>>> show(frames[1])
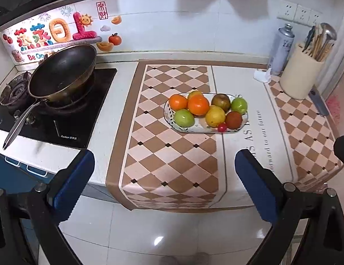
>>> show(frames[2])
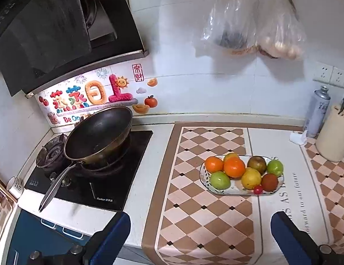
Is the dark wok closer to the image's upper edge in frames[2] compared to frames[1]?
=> no
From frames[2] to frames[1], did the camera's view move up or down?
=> down
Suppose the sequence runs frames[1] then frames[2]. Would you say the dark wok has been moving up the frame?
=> no
